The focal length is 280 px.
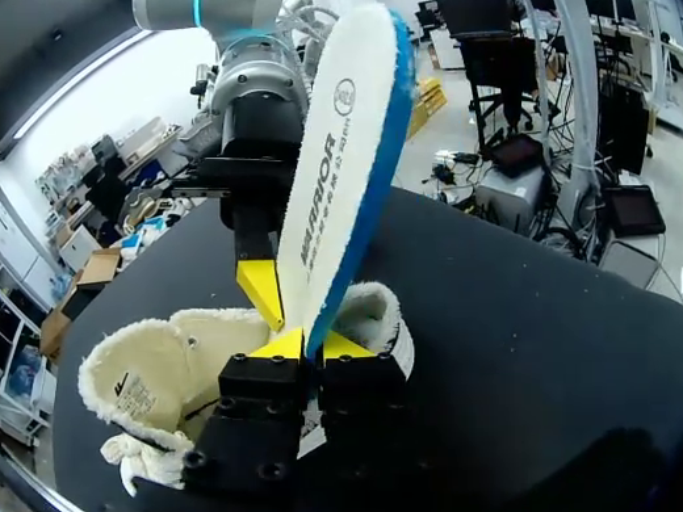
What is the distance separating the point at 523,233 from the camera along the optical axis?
2.853 feet

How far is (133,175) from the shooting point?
298.3 cm

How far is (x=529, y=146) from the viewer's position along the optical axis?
883 millimetres

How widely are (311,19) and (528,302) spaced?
1648 mm

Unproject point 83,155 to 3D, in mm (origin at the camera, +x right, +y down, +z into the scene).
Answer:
(-3868, -1422, 2605)

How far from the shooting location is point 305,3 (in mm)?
883

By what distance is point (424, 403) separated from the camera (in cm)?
15.7

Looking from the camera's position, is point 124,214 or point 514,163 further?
point 124,214

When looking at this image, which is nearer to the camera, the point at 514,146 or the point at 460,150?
the point at 514,146

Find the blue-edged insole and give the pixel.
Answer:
(344, 158)

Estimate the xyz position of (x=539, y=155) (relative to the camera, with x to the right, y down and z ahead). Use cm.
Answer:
(79.9, -36.7, 84.4)

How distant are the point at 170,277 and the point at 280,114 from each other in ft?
1.055

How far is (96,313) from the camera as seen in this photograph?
395 millimetres

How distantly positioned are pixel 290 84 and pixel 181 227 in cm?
40.6

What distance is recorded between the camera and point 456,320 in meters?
0.189

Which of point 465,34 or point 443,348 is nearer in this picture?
point 443,348

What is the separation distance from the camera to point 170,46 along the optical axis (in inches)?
104.46

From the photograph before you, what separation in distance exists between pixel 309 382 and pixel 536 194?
41.50 inches
